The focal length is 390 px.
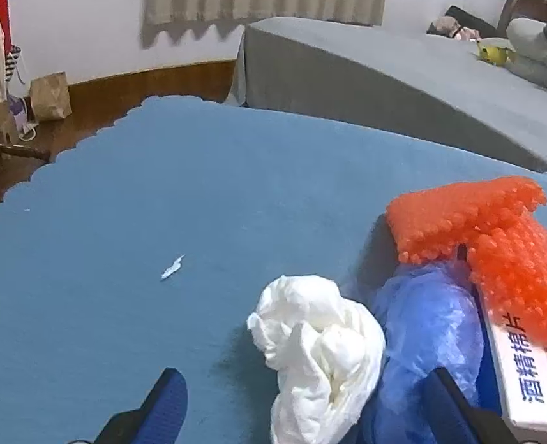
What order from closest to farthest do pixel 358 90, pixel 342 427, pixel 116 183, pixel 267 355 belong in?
pixel 342 427
pixel 267 355
pixel 116 183
pixel 358 90

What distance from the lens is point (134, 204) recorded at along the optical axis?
0.28 meters

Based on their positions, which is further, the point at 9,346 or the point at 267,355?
the point at 9,346

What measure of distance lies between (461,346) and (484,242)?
0.04 metres

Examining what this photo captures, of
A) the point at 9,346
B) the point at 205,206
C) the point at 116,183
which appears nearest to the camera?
the point at 9,346

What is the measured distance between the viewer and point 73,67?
1.94 meters

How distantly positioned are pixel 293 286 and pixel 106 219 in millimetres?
176

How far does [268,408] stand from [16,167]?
1.78 m

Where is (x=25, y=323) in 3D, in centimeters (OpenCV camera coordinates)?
(-14.0, 5.1, 18.3)

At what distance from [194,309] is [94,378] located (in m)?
0.06

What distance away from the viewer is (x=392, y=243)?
0.828 feet

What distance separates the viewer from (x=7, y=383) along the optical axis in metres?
0.15

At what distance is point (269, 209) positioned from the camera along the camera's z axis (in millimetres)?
280

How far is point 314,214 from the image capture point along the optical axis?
10.90 inches

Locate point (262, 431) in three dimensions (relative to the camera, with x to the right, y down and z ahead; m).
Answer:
(-0.006, 0.085, 0.144)

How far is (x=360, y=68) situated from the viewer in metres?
1.14

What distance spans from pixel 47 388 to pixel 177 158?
23.6 cm

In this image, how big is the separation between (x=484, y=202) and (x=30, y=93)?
7.601 ft

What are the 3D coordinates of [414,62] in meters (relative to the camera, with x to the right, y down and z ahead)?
(0.446, -0.542, 1.161)

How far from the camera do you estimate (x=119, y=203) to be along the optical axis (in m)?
0.28

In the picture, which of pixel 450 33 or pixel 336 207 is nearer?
pixel 336 207

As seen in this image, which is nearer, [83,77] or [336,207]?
[336,207]

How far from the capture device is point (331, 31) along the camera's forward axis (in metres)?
1.50
